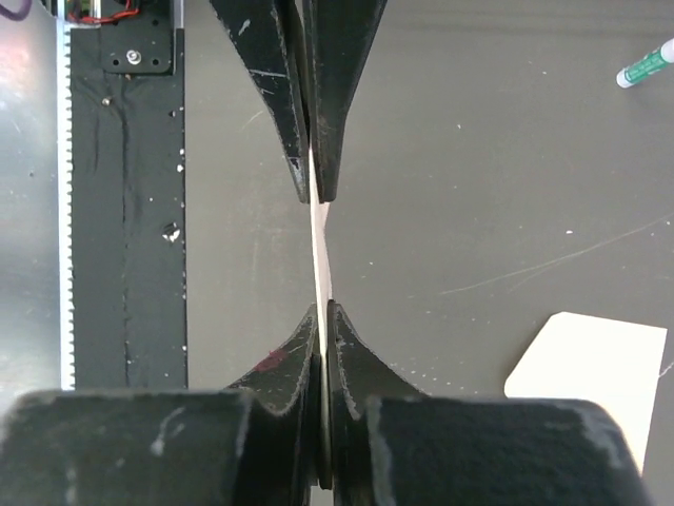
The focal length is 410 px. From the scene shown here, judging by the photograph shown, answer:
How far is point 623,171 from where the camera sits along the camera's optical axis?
0.433 metres

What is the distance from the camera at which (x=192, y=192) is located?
425mm

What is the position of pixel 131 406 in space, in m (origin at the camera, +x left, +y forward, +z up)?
(0.017, 0.033, -0.012)

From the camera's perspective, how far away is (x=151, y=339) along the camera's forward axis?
423 millimetres

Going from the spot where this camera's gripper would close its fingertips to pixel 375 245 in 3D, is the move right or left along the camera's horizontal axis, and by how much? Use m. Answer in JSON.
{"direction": "right", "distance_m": 0.044}

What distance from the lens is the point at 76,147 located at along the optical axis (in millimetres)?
416

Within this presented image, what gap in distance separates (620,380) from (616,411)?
0.112 feet

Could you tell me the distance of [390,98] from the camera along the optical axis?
428mm

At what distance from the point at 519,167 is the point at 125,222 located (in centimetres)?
41.3

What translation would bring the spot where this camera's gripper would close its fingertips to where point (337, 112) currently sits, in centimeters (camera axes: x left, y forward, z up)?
(-0.4, -3.9, 5.9)

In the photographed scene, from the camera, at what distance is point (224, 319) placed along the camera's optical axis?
0.427 metres

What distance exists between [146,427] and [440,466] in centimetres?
2.3

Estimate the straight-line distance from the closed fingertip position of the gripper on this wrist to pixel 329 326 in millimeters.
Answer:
21

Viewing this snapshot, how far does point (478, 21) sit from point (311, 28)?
419mm

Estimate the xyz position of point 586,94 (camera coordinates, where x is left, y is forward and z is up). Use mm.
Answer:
(-264, 431, 171)

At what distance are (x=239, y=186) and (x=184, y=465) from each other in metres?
0.416

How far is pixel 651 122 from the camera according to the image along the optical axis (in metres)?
0.433

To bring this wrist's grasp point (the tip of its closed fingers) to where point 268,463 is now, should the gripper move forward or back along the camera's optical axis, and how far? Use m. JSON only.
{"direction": "back", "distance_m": 0.106}

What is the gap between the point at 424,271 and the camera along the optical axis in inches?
16.95

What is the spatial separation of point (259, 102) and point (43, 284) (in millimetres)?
289

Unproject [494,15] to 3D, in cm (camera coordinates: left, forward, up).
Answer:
(-16.5, 42.8, 25.3)

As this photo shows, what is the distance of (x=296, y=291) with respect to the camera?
1.407 ft
